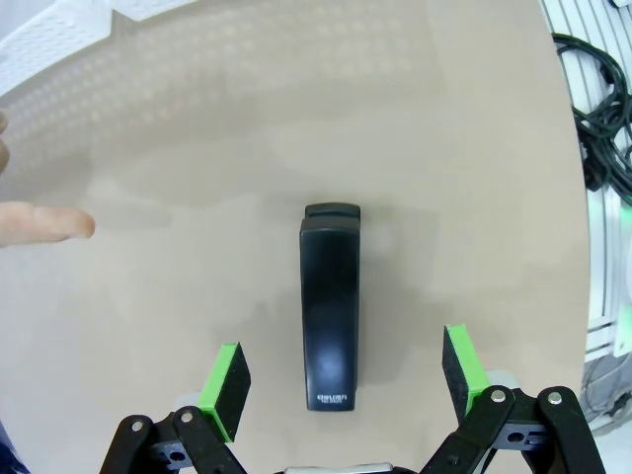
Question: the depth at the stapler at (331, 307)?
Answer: 171 mm

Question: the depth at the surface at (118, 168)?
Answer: 218 mm

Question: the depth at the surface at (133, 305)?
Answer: 228 mm

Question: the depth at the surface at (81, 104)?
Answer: 215 mm

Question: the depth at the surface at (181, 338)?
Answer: 228 mm

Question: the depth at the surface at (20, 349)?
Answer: 242 mm

